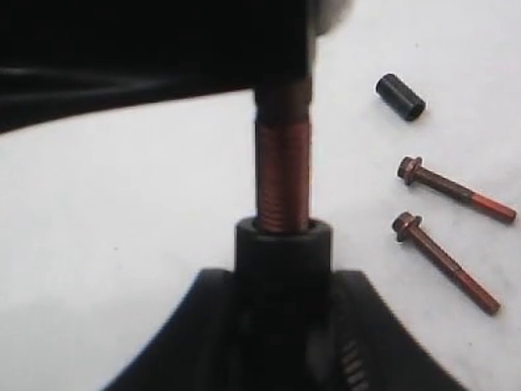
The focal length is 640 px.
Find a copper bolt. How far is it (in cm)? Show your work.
Pixel: (405, 225)
Edge pixels: (399, 217), (485, 312)
Size in pixels = sqrt((485 - 399)**2 + (312 - 217)**2) = 128 px
Physical size ~ 7.0 cm
Distance from the camera = focal length * physical size / size in pixels = 640 * 7.0 / 128 = 35.0 cm
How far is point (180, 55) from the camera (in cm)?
8.7
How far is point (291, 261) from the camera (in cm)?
10.6
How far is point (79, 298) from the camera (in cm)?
42.1
